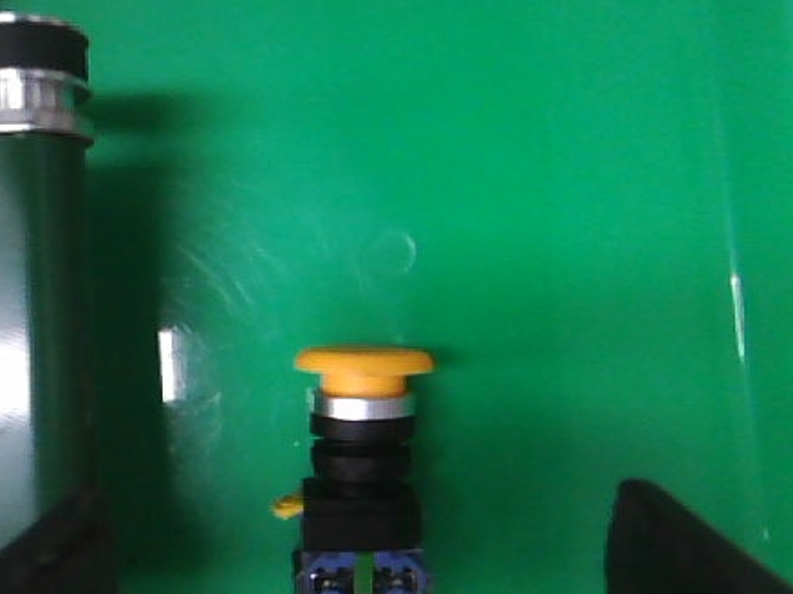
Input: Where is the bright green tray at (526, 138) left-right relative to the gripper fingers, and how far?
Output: right 47mm
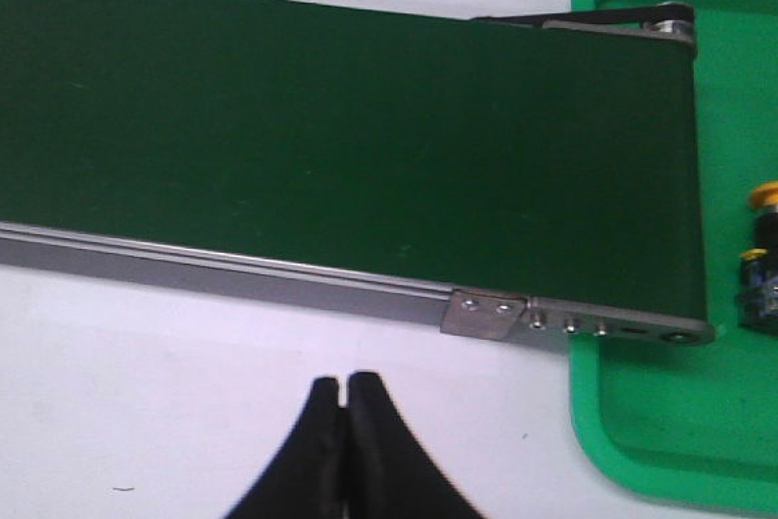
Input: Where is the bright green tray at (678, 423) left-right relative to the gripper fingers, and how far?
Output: right 163mm
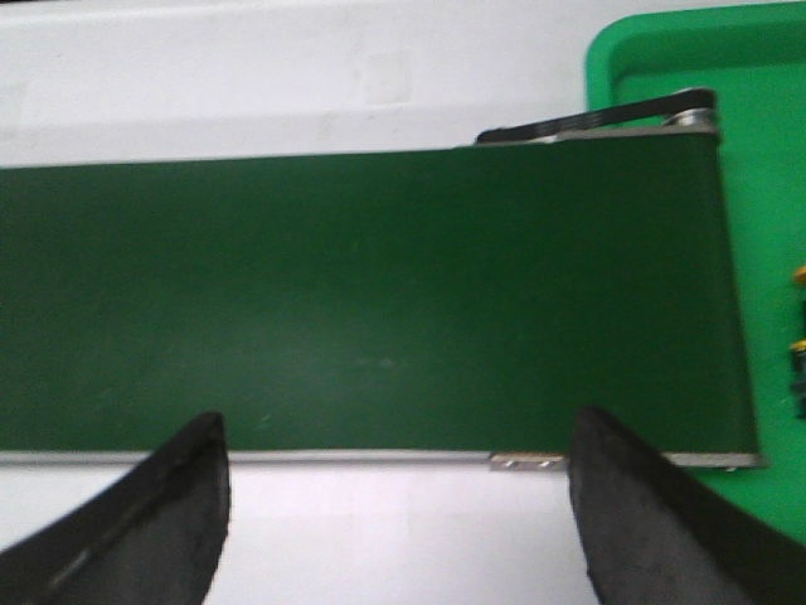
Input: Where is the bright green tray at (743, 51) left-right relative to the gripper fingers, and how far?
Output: right 205mm
